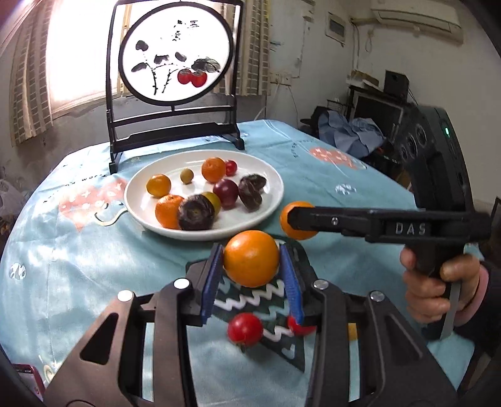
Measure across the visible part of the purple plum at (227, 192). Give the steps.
True size ≈ 3.8 cm
Opposite edges: (220, 180), (234, 203)
Size in the image = √((234 - 220)² + (203 - 180)²) = 27 px
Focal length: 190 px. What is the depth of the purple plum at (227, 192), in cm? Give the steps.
Distance from the camera = focal length × true size / size in the image = 190 × 3.8 / 27 = 26.7 cm
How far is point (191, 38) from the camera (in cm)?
33.9
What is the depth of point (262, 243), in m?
0.117
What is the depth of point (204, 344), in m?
0.130
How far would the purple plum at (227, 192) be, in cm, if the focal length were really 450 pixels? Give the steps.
Distance from the camera = focal length × true size / size in the image = 450 × 3.8 / 27 = 63.3 cm
